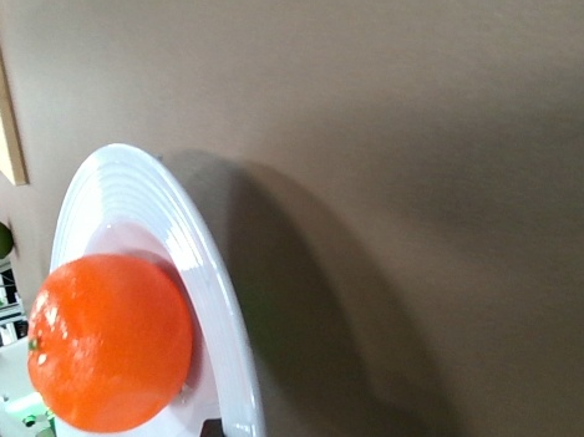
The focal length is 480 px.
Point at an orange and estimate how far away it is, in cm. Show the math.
Location: (110, 320)
Endpoints: (107, 432), (113, 254)
Apparent size = √((113 − 107)² + (432 − 254)²) = 178 px
Real size ≈ 7.2 cm
Depth = focal length × real size ÷ apparent size = 480 × 7.2 ÷ 178 = 19.4 cm
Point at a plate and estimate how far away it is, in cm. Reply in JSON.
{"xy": [123, 206], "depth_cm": 19.9}
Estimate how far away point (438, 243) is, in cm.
12.2
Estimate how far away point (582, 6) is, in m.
0.084
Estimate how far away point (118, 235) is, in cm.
22.1
